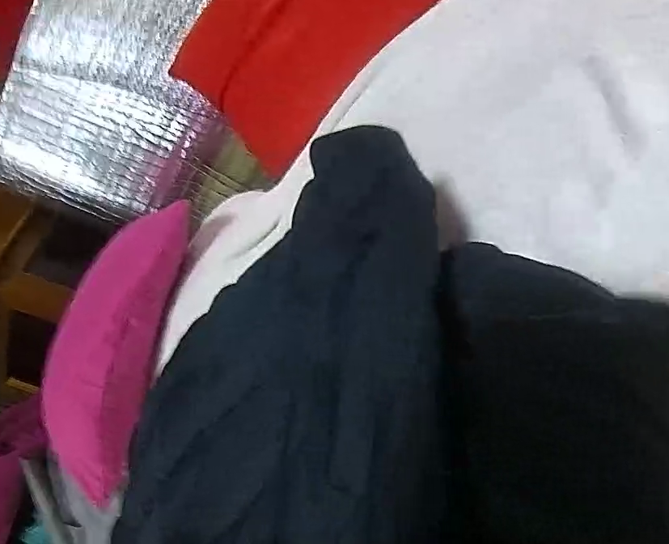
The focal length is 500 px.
### Estimate the camera's range to the surface at x=275, y=178. No need to be exact. Reply in plain English.
About 69 centimetres.

### Can you tell if the red cloth at x=310, y=9 is closer to the camera than the surface at x=433, y=390? (Y/N)
N

### If I'm looking through this camera, how far away is the silver foil sheet at x=108, y=48? No need to be exact. Reply in plain English.
Its depth is about 80 centimetres.

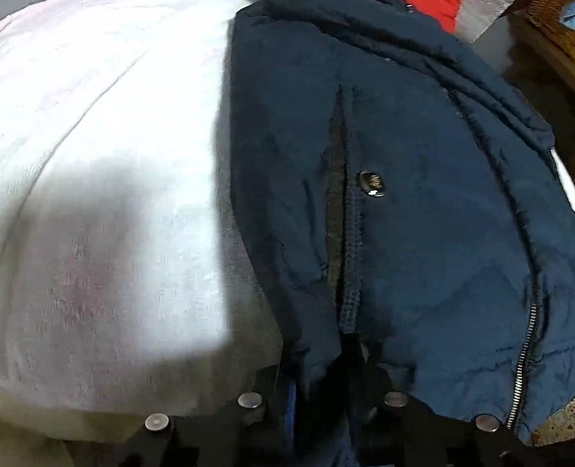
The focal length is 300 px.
### Estimate the camera's range to the padded navy zip jacket at x=416, y=175. No need to be exact. Reply in plain English.
About 17 centimetres.

### Can you tell if the pale pink blanket at x=73, y=150 is closer to the camera than the surface at x=424, y=101? (Y/N)
Y

### If I'm looking through this camera, how far away is the surface at x=413, y=350? No need to be exact. Reply in plain English.
Its depth is about 12 centimetres.

